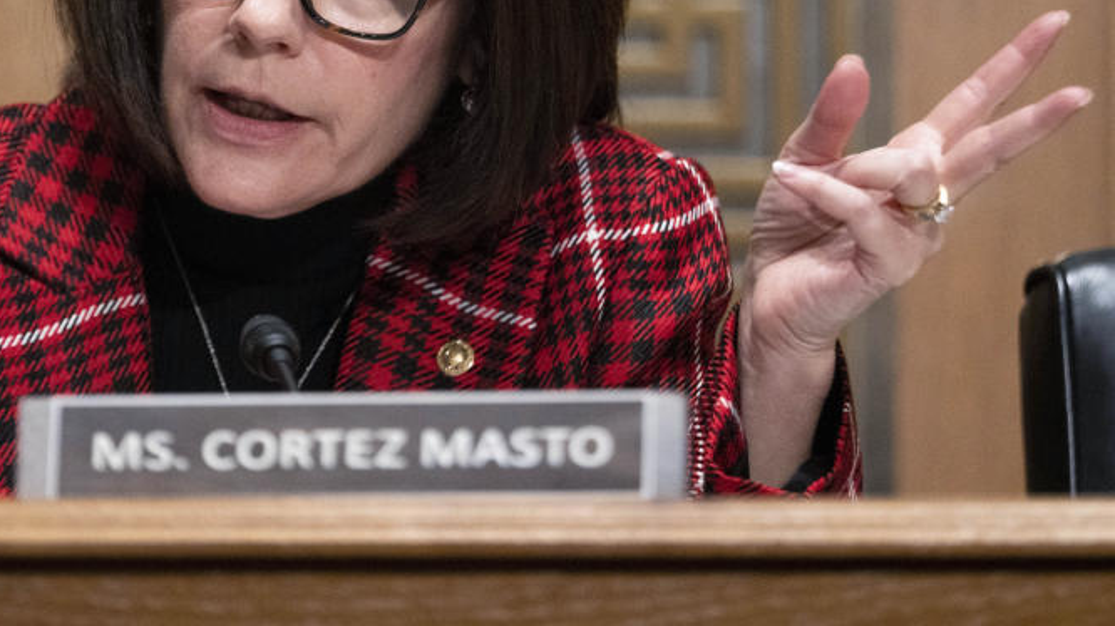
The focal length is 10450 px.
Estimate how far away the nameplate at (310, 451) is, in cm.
377.8
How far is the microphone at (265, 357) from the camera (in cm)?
395.1
